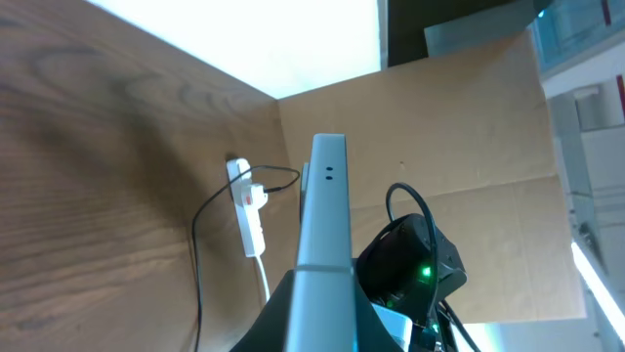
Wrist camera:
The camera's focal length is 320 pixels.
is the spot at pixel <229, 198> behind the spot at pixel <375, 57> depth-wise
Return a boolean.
False
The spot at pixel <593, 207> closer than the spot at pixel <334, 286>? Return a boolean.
False
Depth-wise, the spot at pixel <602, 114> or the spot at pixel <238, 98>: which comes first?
It looks like the spot at pixel <238, 98> is nearer.
